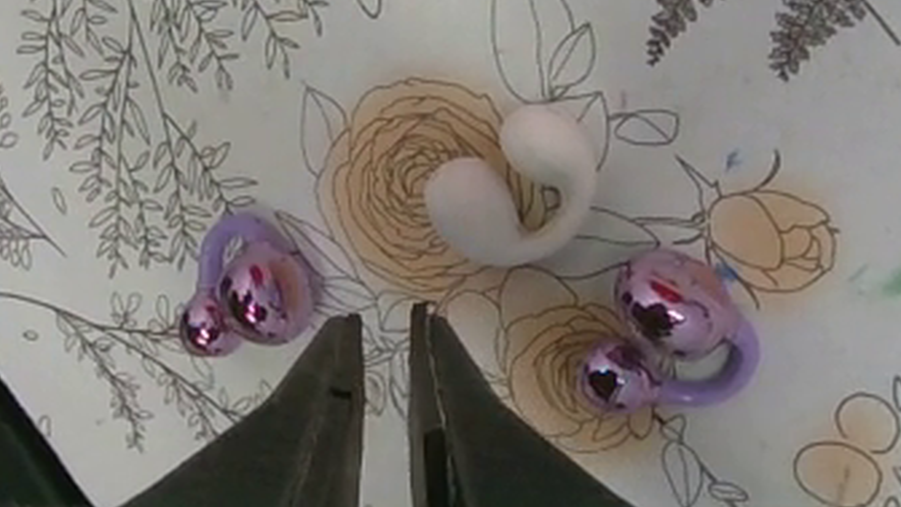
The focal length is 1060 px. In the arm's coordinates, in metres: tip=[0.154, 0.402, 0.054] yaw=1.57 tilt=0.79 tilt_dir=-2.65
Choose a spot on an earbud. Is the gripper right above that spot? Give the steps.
Earbud: pixel (467, 199)
Going straight down, the gripper lands at: (482, 277)
Error right in the picture ~ 0.000 m
Error up in the picture ~ 0.015 m
Picture right, in the arm's axes = (cos(yaw), sin(yaw)) = (cos(1.57), sin(1.57)) = (0.001, 1.000)
Picture up, in the arm's axes = (-sin(yaw), cos(yaw)) = (-1.000, 0.001)
Move = error right * picture right + error up * picture up = 0.000 * (0.001, 1.000) + 0.015 * (-1.000, 0.001) = (-0.015, 0.000) m
New position = tip + move = (0.154, 0.402) + (-0.015, 0.000) = (0.139, 0.402) m
Distance to move = sqrt((-0.015)**2 + 0.000**2) = 0.015 m
Lined up (within 0.02 m)? 0.015 < 0.02, so yes
